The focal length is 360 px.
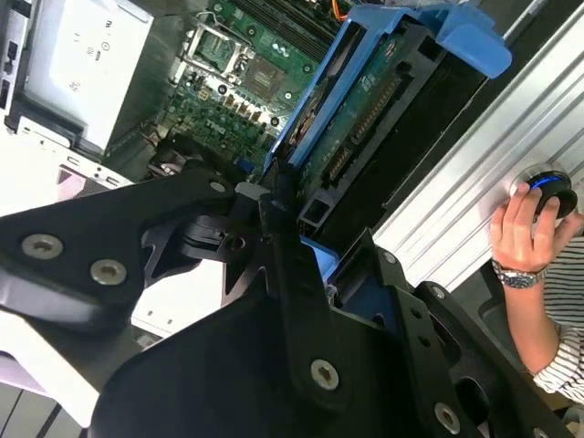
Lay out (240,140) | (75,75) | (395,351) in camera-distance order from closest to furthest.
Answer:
(395,351) < (75,75) < (240,140)

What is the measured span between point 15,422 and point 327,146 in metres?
1.47

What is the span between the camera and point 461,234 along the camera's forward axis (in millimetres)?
561

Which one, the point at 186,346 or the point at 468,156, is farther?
the point at 468,156

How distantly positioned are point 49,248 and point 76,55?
0.30 metres

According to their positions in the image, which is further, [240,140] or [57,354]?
[240,140]

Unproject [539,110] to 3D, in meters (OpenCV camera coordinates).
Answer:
(0.321, -0.137, 0.460)

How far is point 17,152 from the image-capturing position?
517 millimetres

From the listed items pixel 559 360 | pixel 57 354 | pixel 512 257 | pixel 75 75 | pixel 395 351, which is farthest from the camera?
pixel 559 360

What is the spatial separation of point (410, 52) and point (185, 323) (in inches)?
26.59

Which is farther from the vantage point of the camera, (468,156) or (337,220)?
(468,156)

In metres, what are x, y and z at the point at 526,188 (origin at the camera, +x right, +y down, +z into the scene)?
(0.315, -0.039, 0.477)

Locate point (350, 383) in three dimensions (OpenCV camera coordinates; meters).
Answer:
(0.011, 0.030, 0.065)

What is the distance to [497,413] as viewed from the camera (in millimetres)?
84

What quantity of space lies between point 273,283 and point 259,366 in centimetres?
2.0

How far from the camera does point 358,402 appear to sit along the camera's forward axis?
2.67 inches

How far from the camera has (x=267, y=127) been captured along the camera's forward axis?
467 millimetres

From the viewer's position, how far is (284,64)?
16.75 inches

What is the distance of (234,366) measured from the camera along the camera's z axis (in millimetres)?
65

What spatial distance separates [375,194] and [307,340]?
0.221 ft

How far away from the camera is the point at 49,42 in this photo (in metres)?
0.29

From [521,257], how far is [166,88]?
51.7 cm

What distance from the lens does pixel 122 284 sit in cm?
6.7
